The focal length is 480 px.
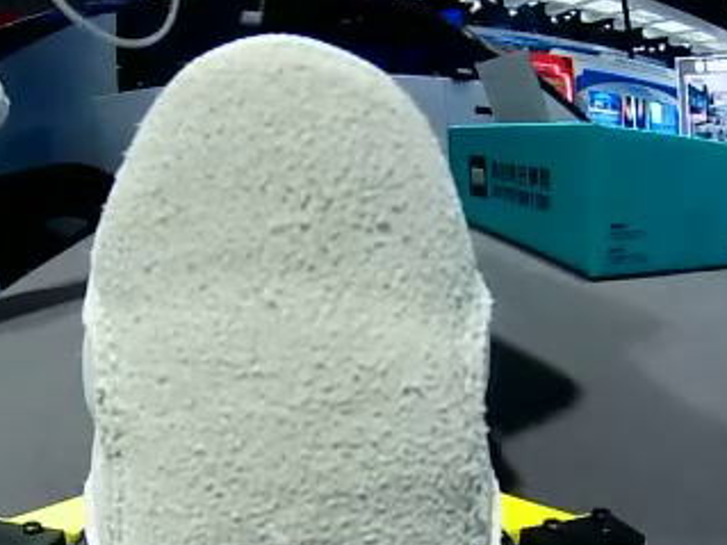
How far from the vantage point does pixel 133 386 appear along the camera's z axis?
0.204 feet

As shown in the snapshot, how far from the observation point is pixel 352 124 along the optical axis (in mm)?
73

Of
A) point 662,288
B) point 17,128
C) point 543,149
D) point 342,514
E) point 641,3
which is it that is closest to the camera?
point 342,514

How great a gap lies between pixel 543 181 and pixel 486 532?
0.463 m

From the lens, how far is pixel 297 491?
0.059m

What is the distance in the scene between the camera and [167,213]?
2.64 inches

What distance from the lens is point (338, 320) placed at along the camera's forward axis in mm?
67

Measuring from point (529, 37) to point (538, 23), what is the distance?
278mm

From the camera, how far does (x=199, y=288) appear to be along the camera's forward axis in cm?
6.5

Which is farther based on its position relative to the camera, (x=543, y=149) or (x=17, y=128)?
(x=17, y=128)

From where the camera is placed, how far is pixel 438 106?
264.4cm

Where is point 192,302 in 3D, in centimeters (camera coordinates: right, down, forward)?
(-2.4, 0.4, 6.5)

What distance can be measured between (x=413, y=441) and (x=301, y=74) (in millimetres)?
59

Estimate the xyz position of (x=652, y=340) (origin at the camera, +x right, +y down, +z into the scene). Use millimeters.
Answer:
(198, 40, 283)

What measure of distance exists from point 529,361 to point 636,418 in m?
0.078

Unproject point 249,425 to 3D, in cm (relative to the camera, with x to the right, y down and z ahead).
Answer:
(-1.5, 2.0, 6.0)

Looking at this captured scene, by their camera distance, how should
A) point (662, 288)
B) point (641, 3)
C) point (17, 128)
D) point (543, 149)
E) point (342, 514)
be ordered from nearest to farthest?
point (342, 514) → point (662, 288) → point (543, 149) → point (17, 128) → point (641, 3)

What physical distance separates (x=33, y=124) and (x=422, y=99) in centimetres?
217.7

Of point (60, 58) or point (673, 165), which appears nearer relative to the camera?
point (673, 165)

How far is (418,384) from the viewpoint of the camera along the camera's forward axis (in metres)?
0.067

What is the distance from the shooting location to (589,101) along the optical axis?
5124 mm

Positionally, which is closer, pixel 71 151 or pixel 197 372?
pixel 197 372
